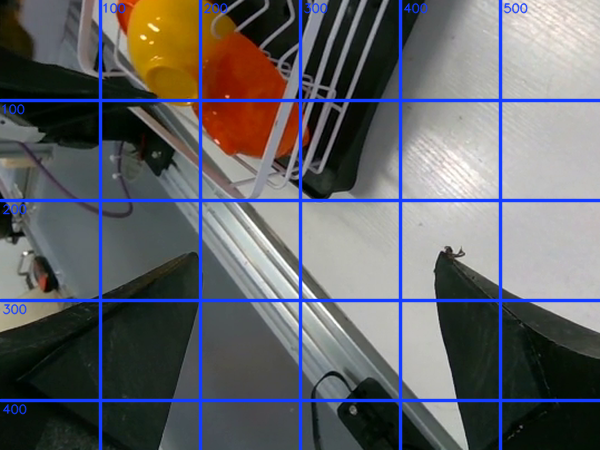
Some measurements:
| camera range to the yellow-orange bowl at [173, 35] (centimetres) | 37 |
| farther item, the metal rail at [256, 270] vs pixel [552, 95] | metal rail at [256, 270] |
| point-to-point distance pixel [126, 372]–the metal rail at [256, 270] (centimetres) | 46 |
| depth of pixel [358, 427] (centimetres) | 48 |
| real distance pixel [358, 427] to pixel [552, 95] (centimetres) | 38 |
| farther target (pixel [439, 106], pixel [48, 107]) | pixel [439, 106] |
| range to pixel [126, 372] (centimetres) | 10 |
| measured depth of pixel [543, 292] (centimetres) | 33 |
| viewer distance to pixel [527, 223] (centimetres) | 34 |
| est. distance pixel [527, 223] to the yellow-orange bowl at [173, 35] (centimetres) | 33 |
